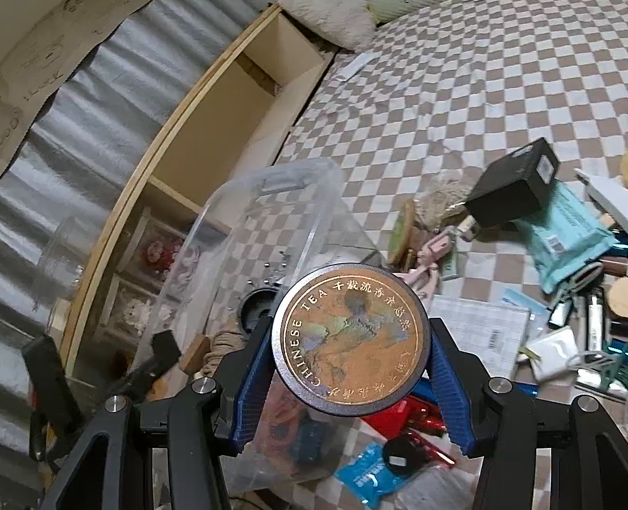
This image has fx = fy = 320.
1. Let me check the distance from the surface at (162, 108) to the surface at (557, 111).
About 106.8cm, straight-line.
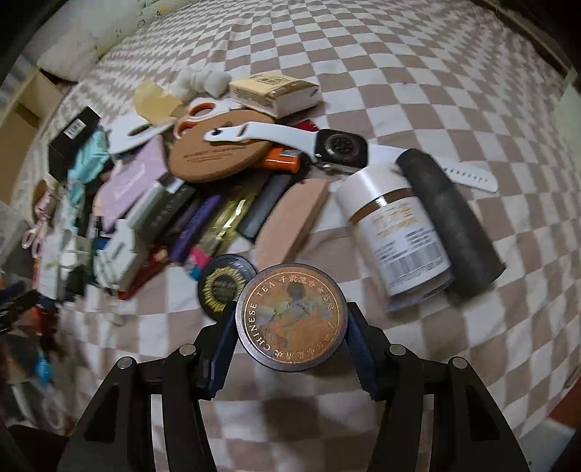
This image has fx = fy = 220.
2. Let me check the distance from the surface at (414, 253) to the surface at (271, 279).
About 7.2cm, straight-line.
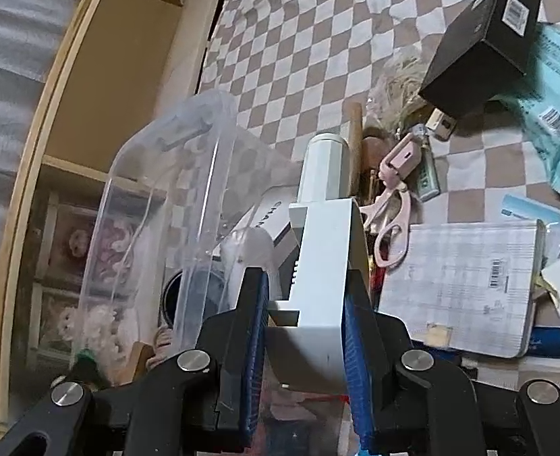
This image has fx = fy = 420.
3. Let me check the distance from the surface at (396, 407) to the surface at (162, 10).
About 122.4cm, straight-line.
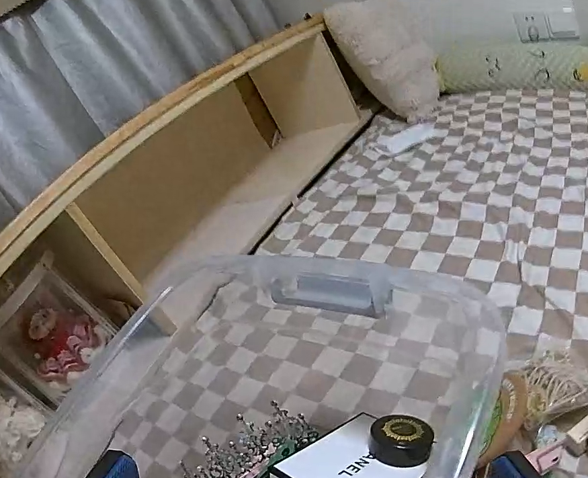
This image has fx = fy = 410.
4. Let me check the distance from the surface at (459, 263) to the surface at (121, 249).
About 61.4cm, straight-line.
